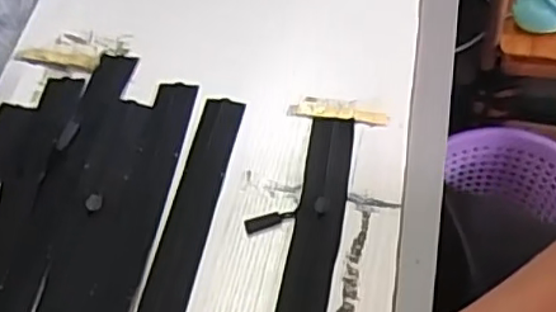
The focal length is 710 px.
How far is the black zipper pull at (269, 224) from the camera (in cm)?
46.9
